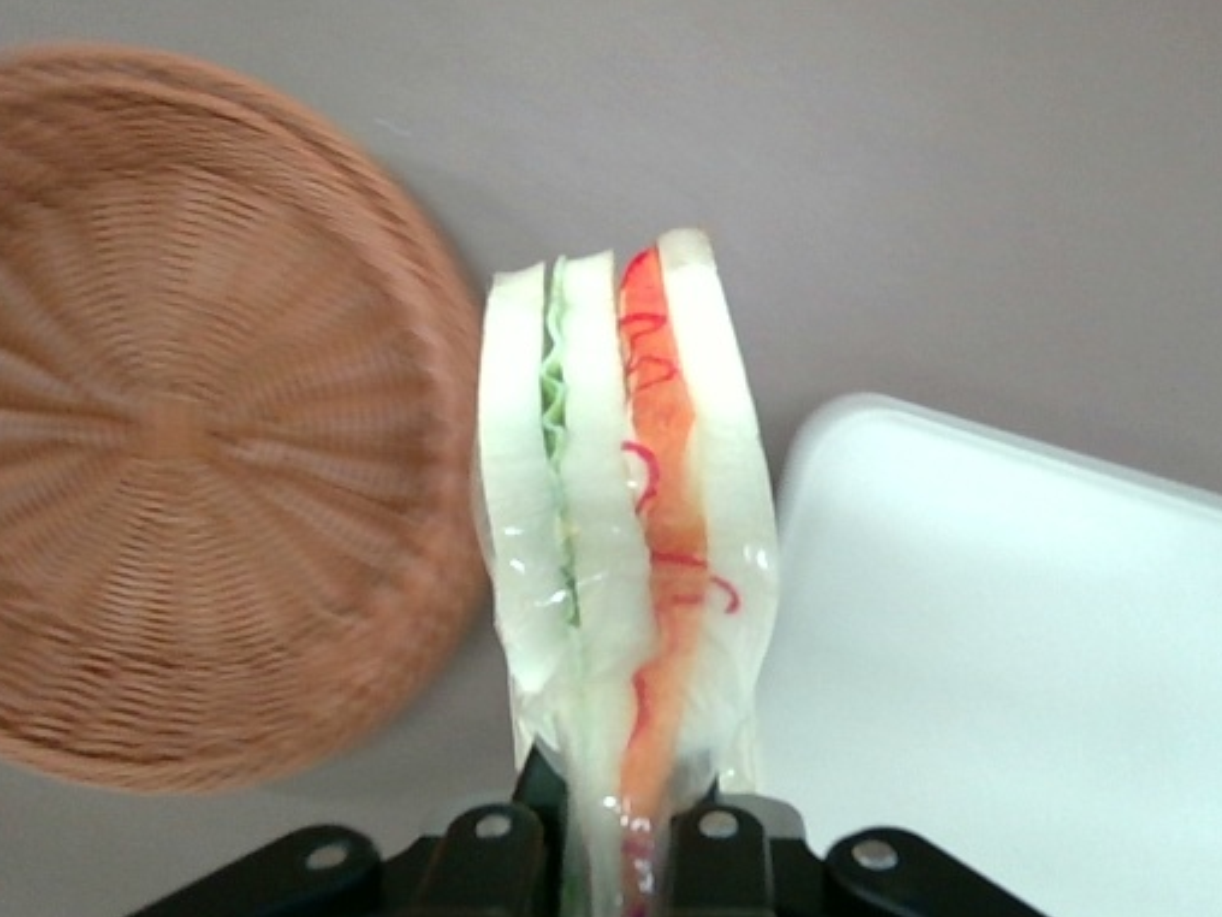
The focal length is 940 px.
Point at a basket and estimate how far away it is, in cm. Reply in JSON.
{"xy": [157, 489], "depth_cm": 40.4}
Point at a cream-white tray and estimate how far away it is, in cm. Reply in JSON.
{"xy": [1129, 684], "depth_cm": 43.6}
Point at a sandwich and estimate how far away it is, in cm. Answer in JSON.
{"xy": [626, 561], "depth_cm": 14.1}
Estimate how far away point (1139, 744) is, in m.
0.44
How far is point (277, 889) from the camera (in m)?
0.10
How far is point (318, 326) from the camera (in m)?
0.40
